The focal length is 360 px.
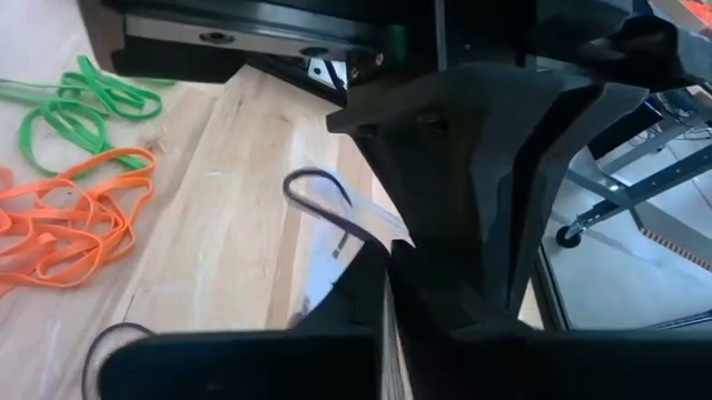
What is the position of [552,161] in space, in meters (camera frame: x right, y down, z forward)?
(0.053, -0.010, 0.098)

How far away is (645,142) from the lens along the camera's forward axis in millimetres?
2623

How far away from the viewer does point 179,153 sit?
0.297 metres

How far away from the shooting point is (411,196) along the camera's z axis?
0.345 ft

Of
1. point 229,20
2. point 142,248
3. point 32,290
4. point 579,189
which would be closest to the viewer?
point 229,20

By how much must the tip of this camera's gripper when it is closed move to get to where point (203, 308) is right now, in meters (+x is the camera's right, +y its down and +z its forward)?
(-0.114, 0.056, 0.134)

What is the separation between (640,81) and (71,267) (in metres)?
0.289

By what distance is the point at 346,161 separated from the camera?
39.1 centimetres

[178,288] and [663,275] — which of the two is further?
[663,275]

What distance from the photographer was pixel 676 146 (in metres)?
2.597

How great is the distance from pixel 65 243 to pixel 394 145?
0.735 ft

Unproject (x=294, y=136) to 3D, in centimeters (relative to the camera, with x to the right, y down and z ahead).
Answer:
(-6.4, -6.3, 37.3)

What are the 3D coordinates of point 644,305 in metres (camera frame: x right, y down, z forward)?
(1.585, 0.591, 1.978)

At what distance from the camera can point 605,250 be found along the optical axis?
2.096m

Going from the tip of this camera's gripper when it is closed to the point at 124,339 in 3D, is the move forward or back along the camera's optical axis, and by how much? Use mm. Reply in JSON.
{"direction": "forward", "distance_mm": 104}

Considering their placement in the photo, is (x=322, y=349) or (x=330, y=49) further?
(x=330, y=49)

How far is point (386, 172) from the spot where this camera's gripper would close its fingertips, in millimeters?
26

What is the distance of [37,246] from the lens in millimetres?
210

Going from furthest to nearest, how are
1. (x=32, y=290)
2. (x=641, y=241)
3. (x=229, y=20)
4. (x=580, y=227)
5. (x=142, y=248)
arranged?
(x=641, y=241)
(x=580, y=227)
(x=142, y=248)
(x=32, y=290)
(x=229, y=20)

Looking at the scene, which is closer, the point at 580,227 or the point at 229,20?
the point at 229,20

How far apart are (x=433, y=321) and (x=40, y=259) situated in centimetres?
24.4

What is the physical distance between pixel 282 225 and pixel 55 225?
15.0 cm

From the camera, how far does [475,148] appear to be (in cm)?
8.2

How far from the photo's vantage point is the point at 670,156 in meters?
2.625

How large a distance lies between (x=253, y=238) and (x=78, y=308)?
0.117m

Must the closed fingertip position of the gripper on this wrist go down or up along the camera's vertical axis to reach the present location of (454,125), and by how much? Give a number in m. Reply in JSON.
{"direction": "up", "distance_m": 0.036}

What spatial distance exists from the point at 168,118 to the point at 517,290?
1.010 ft
